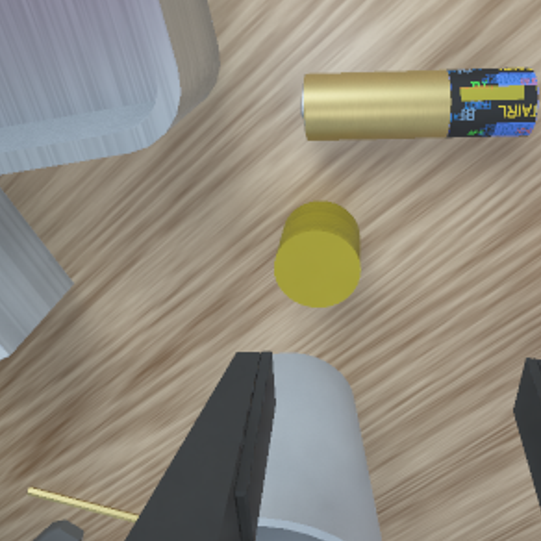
depth reading for pixel [401, 490]: 26.7 cm.
depth reading for the battery at [419, 104]: 16.5 cm.
depth reading for the cylinder at [319, 254]: 18.7 cm.
depth reading for pixel [490, 282]: 21.2 cm.
depth reading for pixel [225, 113]: 19.5 cm.
depth reading for pixel [452, 388]: 23.7 cm.
sensor-to-pixel [406, 503] distance: 27.0 cm.
measured depth of pixel [445, 477]: 26.0 cm.
